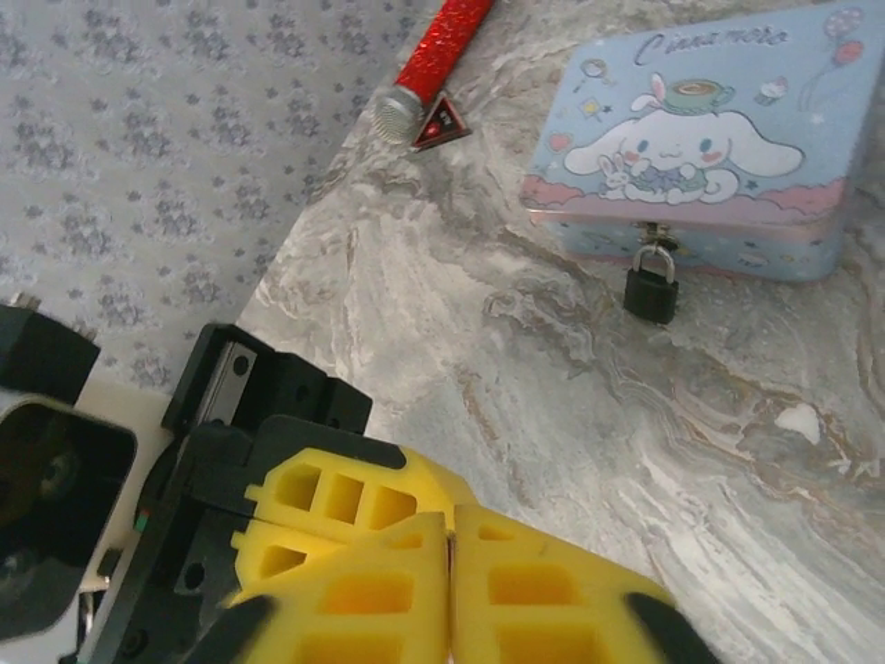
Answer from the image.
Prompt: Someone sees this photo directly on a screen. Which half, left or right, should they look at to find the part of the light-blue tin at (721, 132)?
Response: Right

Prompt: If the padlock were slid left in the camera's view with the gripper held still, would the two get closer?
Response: Yes

